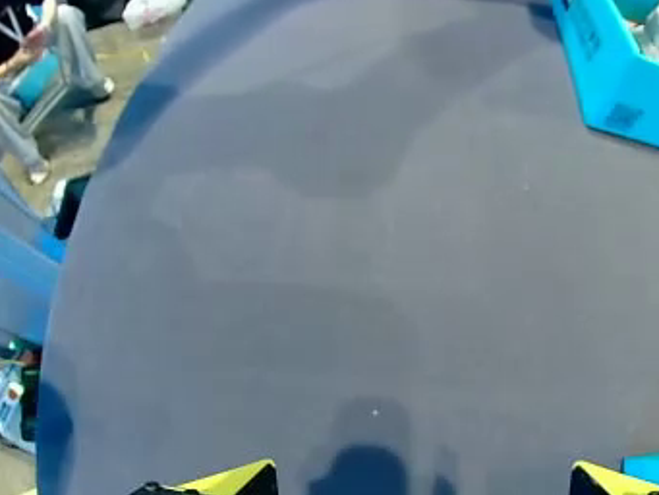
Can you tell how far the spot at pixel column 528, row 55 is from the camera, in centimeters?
approx. 50.5 centimeters
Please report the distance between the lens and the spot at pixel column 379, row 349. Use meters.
approx. 0.353 meters
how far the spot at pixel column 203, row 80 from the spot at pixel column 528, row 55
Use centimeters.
approx. 46.2 centimeters
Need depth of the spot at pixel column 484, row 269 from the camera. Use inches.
approx. 14.7 inches
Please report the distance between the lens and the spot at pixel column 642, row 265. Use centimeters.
approx. 35.5 centimeters
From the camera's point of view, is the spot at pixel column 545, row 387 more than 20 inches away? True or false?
false
